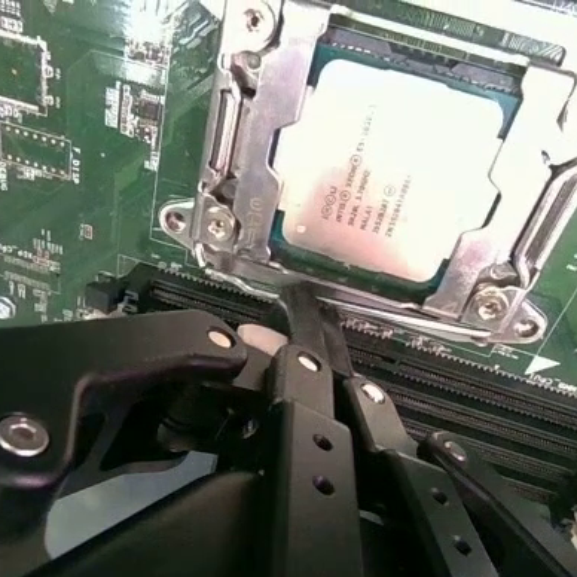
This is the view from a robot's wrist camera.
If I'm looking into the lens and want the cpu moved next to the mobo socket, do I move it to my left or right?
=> right
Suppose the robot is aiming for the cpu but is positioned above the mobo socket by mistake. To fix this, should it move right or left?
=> right
